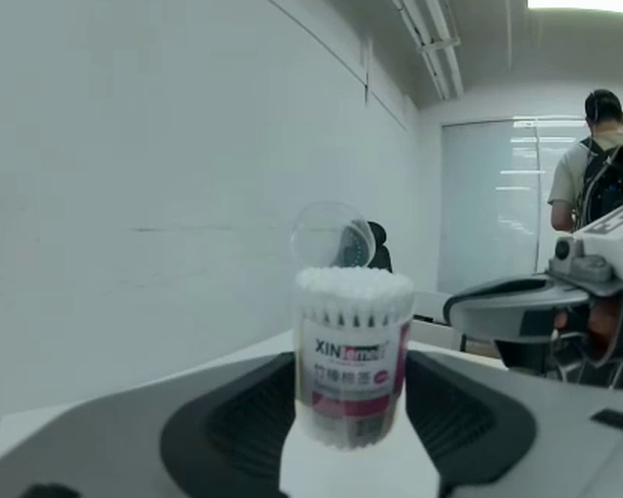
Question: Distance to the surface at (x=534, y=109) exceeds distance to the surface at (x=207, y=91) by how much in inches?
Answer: 33.9

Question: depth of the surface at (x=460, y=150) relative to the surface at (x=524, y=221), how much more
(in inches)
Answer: 15.3

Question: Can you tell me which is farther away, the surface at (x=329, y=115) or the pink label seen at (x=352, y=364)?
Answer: surface at (x=329, y=115)

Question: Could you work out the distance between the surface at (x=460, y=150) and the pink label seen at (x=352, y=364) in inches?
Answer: 116.6

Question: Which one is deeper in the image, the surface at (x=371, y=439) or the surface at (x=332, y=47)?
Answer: surface at (x=332, y=47)

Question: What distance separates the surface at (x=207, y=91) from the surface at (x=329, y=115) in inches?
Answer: 28.1

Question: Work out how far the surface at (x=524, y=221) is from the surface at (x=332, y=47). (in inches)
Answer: 97.2

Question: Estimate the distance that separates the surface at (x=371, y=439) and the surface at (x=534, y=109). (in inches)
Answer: 129.6

